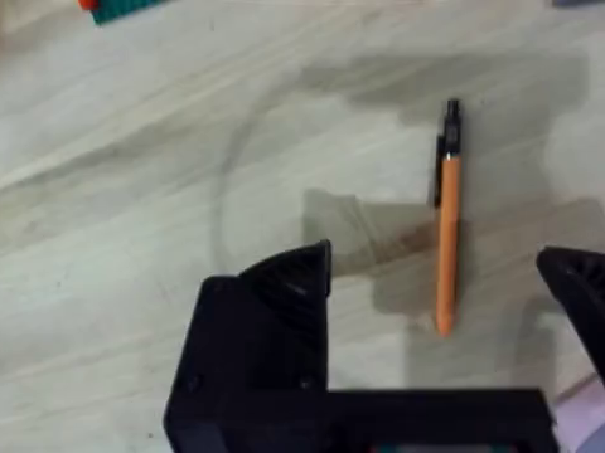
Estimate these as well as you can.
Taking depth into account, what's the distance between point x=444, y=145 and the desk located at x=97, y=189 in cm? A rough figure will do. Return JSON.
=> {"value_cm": 24}
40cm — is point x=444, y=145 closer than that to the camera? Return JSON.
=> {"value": true}
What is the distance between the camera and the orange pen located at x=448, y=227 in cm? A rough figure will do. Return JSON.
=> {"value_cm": 28}
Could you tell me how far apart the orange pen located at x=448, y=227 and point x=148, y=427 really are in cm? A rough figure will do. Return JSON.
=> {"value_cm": 27}
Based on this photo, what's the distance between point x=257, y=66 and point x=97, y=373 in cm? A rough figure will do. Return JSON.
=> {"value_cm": 26}
